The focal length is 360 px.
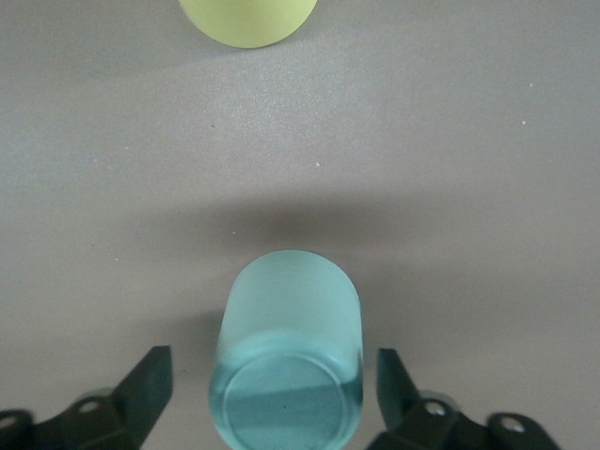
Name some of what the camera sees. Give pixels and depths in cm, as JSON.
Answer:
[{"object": "yellow cup", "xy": [248, 19], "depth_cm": 15.5}]

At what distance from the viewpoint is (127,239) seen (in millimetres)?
201

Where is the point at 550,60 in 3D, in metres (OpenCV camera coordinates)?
(0.126, -0.084, 0.182)

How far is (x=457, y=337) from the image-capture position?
20.8cm

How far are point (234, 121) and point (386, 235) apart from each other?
3.99 inches

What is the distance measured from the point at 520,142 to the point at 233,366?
0.18 meters

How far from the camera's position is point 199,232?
7.85 inches

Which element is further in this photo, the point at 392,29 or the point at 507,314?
the point at 507,314

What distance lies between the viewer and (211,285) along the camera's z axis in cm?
20.4

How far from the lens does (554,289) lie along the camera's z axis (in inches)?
7.97

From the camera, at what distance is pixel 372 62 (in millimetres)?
183

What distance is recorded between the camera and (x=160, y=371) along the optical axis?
0.14 m

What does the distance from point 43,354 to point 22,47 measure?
0.560 feet

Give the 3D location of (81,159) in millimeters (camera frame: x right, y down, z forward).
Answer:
(-119, -36, 193)

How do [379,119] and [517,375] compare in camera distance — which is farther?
[517,375]

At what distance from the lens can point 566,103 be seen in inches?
7.29

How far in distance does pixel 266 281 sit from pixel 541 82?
171mm

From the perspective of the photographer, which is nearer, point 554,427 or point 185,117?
point 185,117
